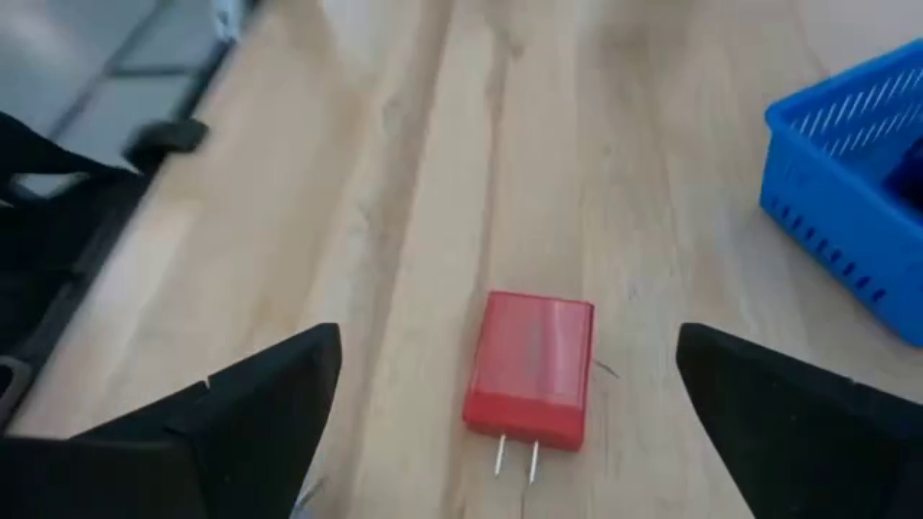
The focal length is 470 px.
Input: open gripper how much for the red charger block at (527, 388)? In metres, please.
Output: 0.042
